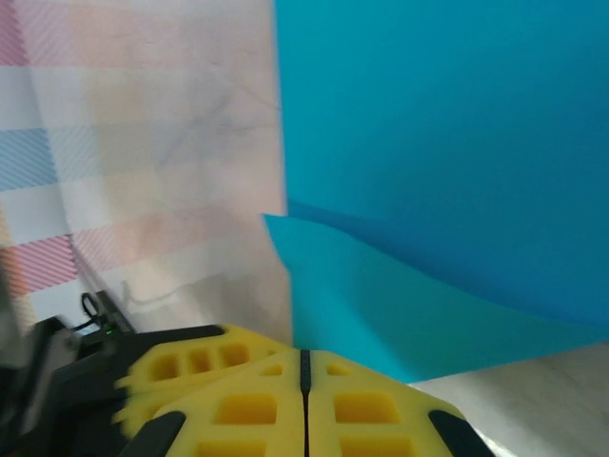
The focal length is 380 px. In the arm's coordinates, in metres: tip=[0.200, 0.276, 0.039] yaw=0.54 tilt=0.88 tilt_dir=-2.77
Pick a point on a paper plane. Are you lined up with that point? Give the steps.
Paper plane: at (438, 190)
Where the gripper would land if lowered straight down: (379, 328)
Offset right in the picture: about 0.015 m
Offset up in the picture: about 0.044 m
Picture right, in the arm's axes = (cos(yaw), sin(yaw)) = (cos(0.54), sin(0.54)) = (0.858, 0.514)
Picture up, in the arm's axes = (-sin(yaw), cos(yaw)) = (-0.514, 0.858)
Move = offset right * picture right + offset up * picture up = 0.015 * (0.858, 0.514) + 0.044 * (-0.514, 0.858) = (-0.010, 0.045) m
New position = tip + move = (0.200, 0.276) + (-0.010, 0.045) = (0.190, 0.321) m
Length of the move = sqrt((-0.010)^2 + 0.045^2) = 0.046 m
Lined up (within 0.02 m)? 0.046 >= 0.02, so no
